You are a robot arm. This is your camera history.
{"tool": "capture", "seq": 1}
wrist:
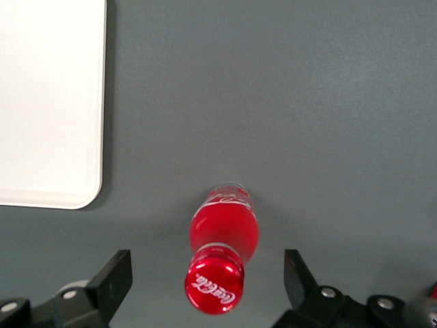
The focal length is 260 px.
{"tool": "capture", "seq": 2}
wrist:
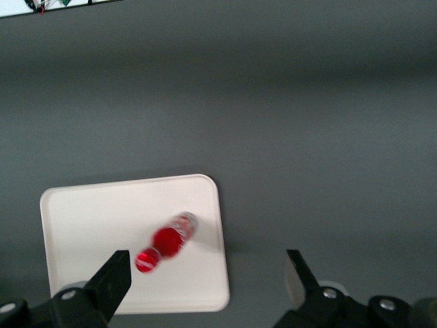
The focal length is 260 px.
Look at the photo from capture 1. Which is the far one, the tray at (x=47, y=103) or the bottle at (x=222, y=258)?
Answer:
the tray
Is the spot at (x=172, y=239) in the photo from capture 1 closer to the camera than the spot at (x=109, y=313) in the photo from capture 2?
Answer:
no
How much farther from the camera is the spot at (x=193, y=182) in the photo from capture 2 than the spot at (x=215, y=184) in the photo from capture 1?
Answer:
19.4 cm
